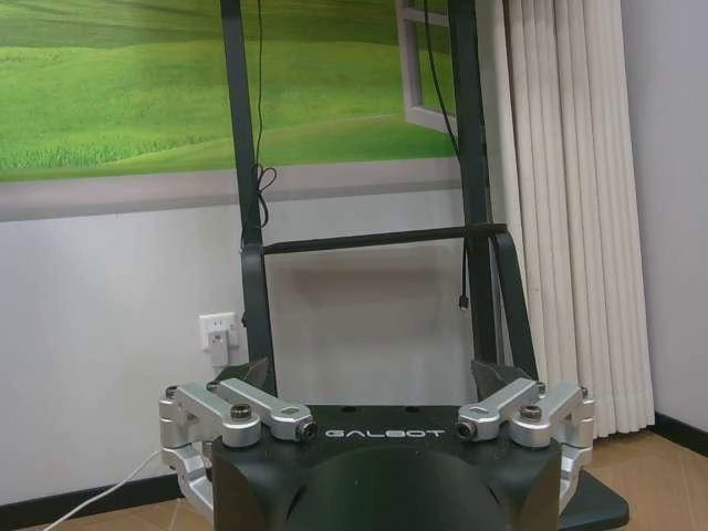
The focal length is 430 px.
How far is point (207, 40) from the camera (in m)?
0.992
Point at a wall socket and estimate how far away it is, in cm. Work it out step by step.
Position in the image: (217, 321)
Opposite edges: (200, 333), (236, 330)
Span in the image = sqrt((236 - 200)^2 + (333 - 330)^2) = 36 px
Physical span: about 8.4 cm
Distance from the camera = focal length * physical span / span in the image = 430 * 8.4 / 36 = 100.3 cm
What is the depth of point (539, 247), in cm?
102.9
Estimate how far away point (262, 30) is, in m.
1.015
